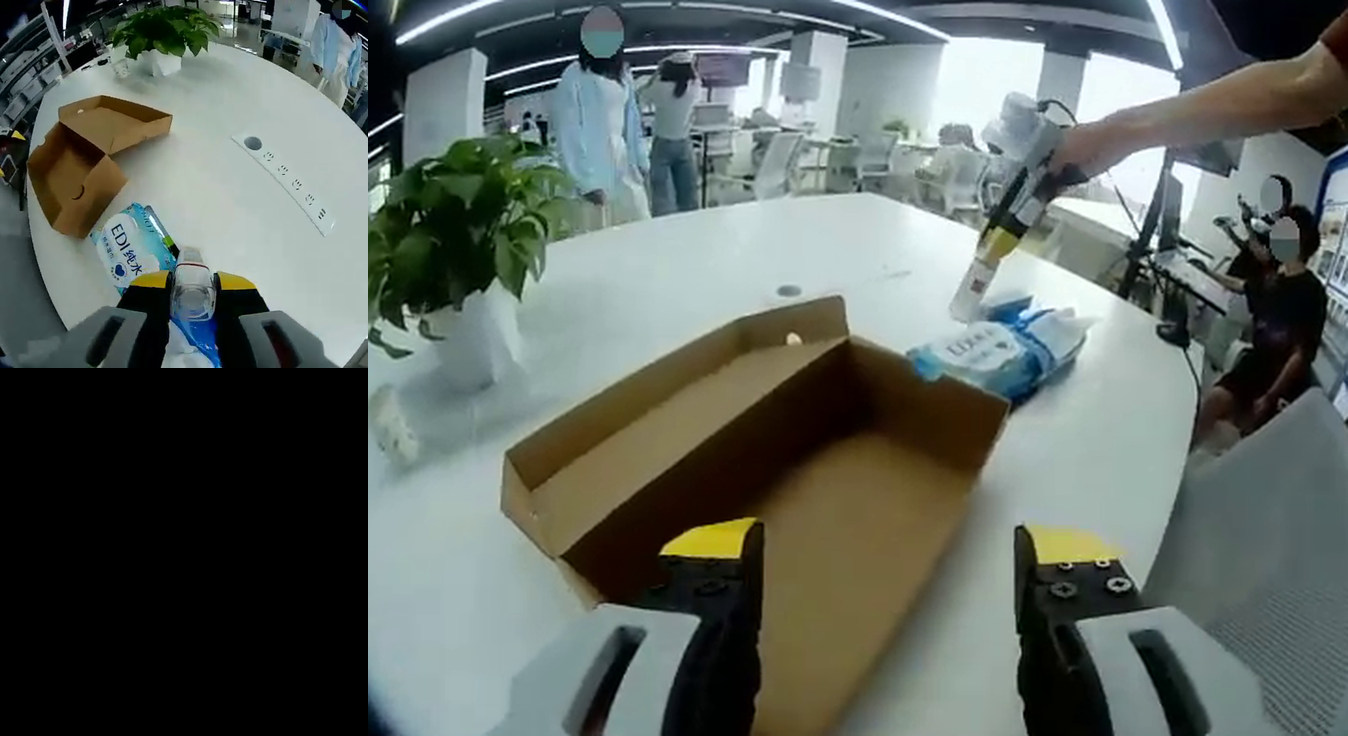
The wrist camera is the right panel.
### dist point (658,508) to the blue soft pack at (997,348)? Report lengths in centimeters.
35.0 cm

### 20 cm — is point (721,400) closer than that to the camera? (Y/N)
N

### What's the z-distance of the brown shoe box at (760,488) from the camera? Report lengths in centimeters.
30.4 cm

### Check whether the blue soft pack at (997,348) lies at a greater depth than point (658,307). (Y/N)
N

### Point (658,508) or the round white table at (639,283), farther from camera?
the round white table at (639,283)

